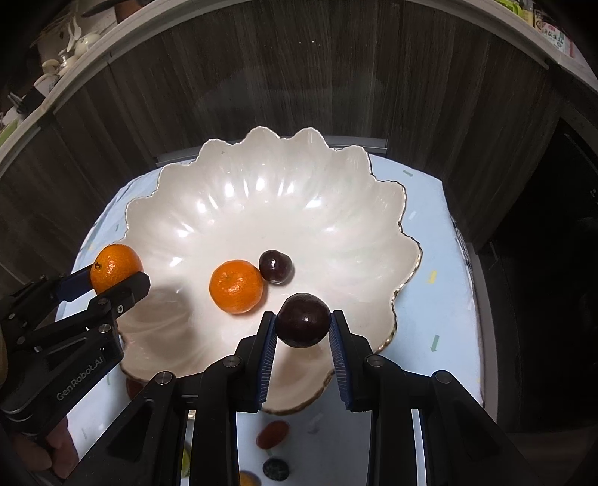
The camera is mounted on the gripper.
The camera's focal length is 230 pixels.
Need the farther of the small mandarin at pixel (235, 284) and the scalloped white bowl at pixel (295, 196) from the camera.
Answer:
the scalloped white bowl
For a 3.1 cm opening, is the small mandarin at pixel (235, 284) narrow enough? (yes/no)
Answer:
no
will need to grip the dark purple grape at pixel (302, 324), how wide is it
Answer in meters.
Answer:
about 0.026 m
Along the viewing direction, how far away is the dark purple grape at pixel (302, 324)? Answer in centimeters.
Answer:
about 10.7 cm
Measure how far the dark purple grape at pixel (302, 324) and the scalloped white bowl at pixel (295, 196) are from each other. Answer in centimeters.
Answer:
about 18.2 cm
